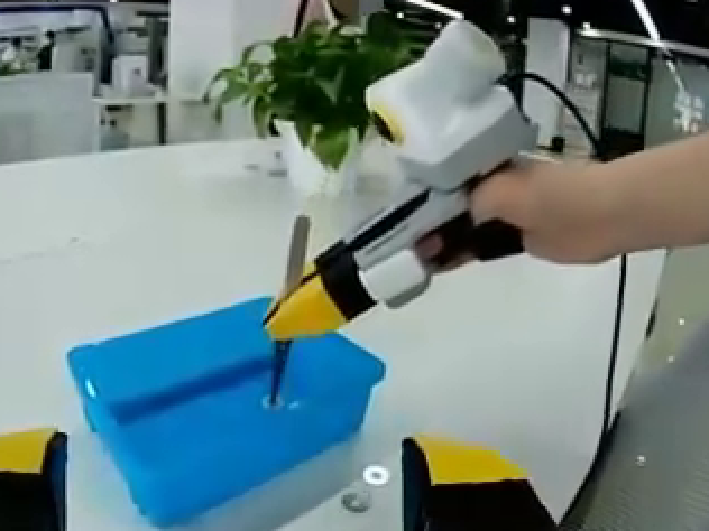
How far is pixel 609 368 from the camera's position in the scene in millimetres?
380

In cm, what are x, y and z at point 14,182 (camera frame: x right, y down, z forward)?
(-64.2, -14.8, 72.3)

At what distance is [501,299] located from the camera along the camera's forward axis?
53.6 centimetres

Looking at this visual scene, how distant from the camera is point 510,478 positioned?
9.3 centimetres

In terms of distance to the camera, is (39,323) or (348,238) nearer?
(348,238)

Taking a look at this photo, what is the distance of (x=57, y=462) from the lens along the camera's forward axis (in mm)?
84

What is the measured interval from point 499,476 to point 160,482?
16.5 centimetres

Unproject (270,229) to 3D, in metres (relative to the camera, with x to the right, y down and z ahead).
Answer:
(-0.117, -0.050, 0.654)

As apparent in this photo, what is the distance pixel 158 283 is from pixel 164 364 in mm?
185

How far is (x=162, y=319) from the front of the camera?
1.325ft

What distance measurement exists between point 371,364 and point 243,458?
0.347 feet

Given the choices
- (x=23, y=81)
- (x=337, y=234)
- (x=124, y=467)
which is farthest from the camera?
(x=23, y=81)

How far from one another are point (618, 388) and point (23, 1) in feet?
18.34

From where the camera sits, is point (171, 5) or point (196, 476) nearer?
point (196, 476)

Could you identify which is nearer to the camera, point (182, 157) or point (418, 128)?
point (418, 128)

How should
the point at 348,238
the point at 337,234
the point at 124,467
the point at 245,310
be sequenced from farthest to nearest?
1. the point at 337,234
2. the point at 245,310
3. the point at 348,238
4. the point at 124,467

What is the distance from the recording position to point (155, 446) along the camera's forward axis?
0.859ft

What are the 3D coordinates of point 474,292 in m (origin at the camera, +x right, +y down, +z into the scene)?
(0.142, 0.033, 0.545)

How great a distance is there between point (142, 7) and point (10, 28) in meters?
1.49

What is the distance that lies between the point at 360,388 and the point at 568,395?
0.21 metres

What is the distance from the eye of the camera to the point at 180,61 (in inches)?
125.54

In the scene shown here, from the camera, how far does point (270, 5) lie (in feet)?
9.23

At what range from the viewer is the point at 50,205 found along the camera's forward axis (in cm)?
63.8
